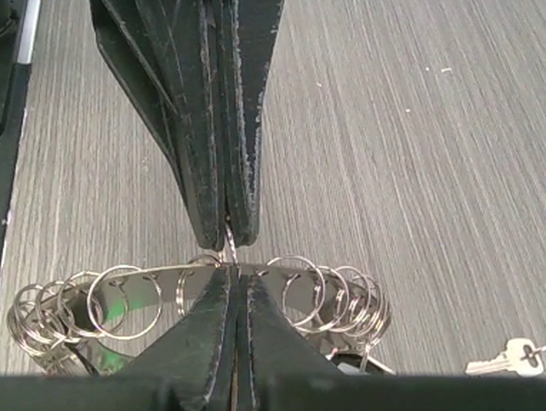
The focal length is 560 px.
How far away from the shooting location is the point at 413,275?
0.37 m

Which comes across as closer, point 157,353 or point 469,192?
point 157,353

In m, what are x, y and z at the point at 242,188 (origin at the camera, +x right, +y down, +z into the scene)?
(-0.008, -0.004, 0.149)

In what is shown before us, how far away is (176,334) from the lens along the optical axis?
99mm

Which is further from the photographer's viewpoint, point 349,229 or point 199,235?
point 349,229

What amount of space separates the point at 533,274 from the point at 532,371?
0.232ft

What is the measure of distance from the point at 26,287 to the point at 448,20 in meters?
0.42

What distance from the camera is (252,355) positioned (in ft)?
0.29

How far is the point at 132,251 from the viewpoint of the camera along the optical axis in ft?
1.10

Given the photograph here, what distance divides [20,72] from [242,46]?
0.32 metres

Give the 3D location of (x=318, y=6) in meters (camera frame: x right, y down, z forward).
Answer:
(0.039, -0.172, 0.491)

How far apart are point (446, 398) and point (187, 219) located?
0.33 meters

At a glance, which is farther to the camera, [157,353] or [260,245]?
[260,245]

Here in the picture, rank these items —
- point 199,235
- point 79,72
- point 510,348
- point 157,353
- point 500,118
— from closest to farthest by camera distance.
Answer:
point 157,353 → point 199,235 → point 510,348 → point 79,72 → point 500,118

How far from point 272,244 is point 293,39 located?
193 mm

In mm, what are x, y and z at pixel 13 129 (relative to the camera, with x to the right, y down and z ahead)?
(-172, -50, 363)

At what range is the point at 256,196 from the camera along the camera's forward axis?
6.01 inches

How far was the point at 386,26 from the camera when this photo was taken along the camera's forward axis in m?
0.49

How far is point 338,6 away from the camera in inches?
19.53

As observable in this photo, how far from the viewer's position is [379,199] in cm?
39.2

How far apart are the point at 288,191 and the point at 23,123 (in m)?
0.18

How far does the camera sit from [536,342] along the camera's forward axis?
1.173ft

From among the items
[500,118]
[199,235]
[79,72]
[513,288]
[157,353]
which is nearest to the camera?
[157,353]
